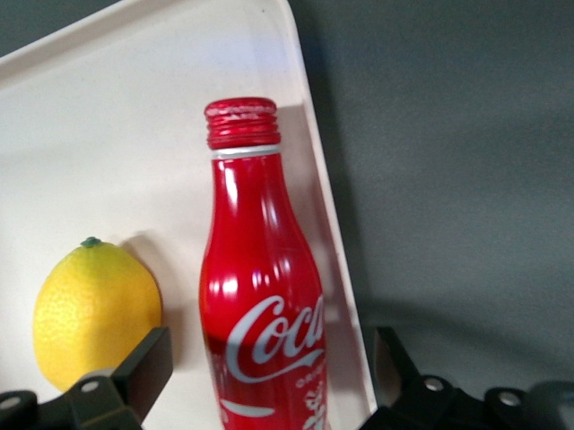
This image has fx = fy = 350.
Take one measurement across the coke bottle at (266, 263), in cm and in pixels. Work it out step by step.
Actual size ≈ 4.5 cm
Edges: (202, 266), (315, 261)
Size in pixels = √((315 - 202)² + (266 - 261)²) = 113 px
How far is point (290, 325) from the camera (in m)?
0.13
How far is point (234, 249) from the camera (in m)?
0.13
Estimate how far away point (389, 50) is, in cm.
14.3
